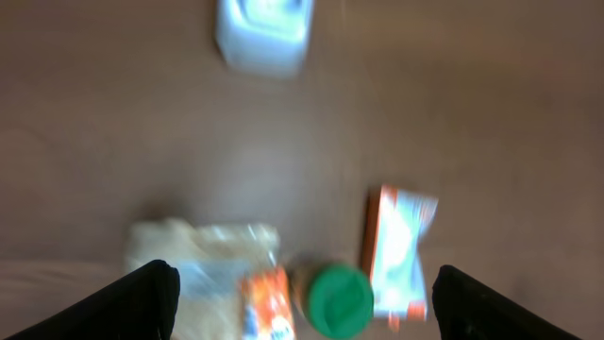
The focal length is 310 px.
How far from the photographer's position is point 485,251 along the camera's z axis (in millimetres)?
437

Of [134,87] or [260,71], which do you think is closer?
[134,87]

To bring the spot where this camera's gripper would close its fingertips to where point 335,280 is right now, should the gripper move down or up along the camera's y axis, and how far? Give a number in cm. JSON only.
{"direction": "down", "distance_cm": 6.4}

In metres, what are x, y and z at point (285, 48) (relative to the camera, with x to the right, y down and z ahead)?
(-0.020, -0.137, 0.343)

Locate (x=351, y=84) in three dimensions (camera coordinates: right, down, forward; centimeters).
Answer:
(6.3, -11.4, 40.2)

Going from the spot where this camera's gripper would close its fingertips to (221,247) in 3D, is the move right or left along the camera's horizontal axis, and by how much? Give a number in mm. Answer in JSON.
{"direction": "left", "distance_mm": 79}

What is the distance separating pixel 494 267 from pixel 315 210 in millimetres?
287

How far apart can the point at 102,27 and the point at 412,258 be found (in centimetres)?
42.3

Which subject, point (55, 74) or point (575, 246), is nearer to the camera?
point (55, 74)

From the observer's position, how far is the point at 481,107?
1.539 feet

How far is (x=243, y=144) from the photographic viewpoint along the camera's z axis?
0.35m

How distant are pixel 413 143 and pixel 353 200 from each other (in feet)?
0.40

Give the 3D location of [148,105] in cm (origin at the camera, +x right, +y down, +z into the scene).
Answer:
(-16.5, -7.0, 32.4)

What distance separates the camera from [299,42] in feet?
1.12

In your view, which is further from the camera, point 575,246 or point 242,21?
point 575,246

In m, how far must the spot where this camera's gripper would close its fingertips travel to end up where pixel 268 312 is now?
0.22

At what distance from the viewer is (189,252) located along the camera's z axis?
278 millimetres

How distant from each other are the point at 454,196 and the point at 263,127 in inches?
11.17

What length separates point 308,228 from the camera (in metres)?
0.36

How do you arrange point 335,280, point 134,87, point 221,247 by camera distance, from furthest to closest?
point 134,87, point 221,247, point 335,280

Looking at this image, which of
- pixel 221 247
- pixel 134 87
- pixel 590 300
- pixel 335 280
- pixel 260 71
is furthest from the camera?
pixel 590 300

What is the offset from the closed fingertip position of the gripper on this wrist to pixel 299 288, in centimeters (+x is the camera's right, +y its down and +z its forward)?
(-0.3, 7.8, 19.7)

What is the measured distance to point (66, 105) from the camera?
30.0 cm

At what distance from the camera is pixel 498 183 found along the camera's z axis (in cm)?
46.0

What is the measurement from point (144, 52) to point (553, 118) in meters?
0.63

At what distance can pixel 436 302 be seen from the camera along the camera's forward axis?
0.09 meters

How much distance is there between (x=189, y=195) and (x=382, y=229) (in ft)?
0.71
